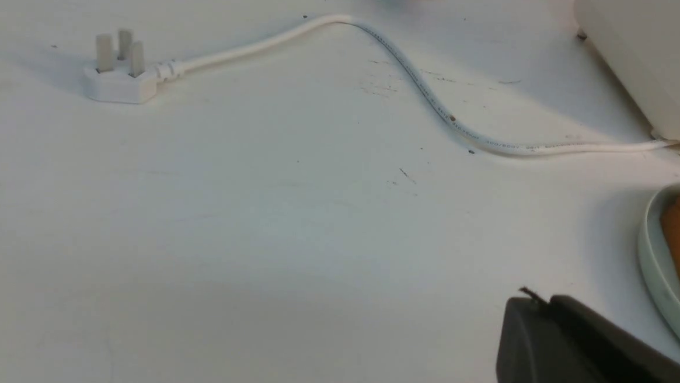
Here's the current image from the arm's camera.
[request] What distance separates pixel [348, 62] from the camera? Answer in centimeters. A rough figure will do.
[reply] 40 centimeters
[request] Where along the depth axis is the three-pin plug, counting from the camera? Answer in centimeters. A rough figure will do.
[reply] 30 centimeters
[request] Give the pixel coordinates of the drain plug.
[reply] I can't find the drain plug in this picture.
